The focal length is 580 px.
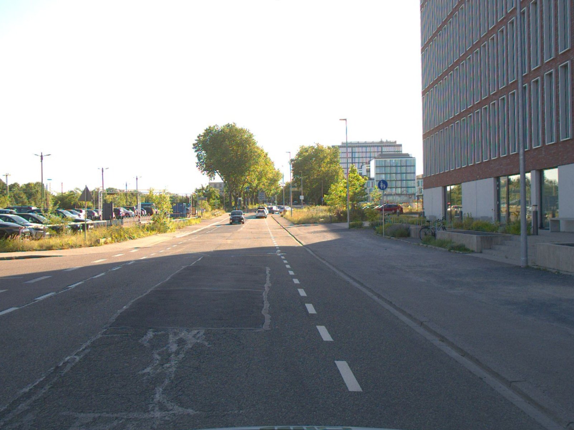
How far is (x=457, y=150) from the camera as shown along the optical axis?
127 feet

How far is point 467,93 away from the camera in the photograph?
3646cm

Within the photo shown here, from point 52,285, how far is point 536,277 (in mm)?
11451

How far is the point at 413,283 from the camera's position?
13.1 meters

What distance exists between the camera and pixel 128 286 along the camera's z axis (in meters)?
12.5

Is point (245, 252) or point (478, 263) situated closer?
point (478, 263)

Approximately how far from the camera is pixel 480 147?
3405 centimetres

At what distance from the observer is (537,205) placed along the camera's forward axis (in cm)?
2659

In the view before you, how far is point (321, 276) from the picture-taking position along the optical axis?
49.5 ft

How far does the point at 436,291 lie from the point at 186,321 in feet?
18.6

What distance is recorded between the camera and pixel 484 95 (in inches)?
1302

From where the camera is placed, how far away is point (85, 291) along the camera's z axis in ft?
39.6

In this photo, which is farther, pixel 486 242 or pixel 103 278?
pixel 486 242

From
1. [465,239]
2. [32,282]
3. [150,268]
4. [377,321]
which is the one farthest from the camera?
[465,239]

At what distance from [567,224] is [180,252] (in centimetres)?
1599

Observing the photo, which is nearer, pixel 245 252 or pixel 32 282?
pixel 32 282

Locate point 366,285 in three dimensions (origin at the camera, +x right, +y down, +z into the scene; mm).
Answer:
(1787, 1516, 13044)

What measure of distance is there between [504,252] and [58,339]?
16.6 metres

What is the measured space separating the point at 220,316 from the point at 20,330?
277cm

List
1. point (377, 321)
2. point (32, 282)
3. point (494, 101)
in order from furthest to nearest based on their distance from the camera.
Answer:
point (494, 101) > point (32, 282) > point (377, 321)

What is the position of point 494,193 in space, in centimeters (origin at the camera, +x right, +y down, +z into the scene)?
(1138, -111, 3201)

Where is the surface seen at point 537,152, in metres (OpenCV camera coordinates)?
(11.34, -2.71, 26.45)

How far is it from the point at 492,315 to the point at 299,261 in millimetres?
11625
